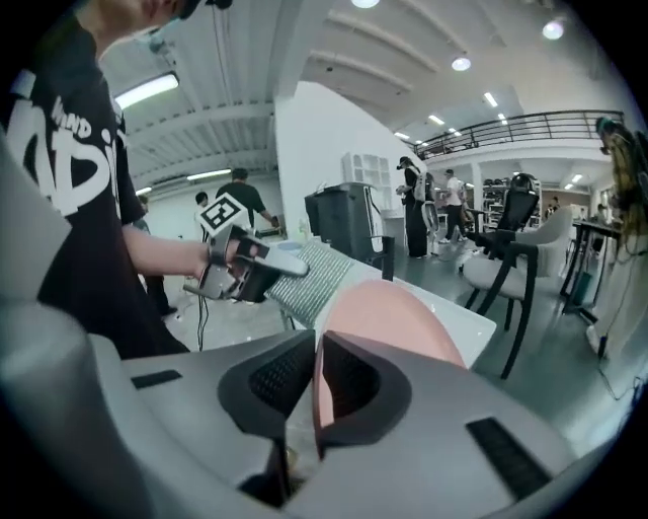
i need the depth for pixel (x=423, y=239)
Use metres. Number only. 2.135
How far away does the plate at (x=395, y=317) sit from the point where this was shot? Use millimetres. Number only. 150
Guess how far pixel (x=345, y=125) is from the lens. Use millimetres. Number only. 2383
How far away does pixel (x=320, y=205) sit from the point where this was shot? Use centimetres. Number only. 167.9
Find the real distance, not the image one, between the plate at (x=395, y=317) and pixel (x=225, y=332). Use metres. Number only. 1.771
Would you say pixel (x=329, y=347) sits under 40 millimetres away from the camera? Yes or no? No
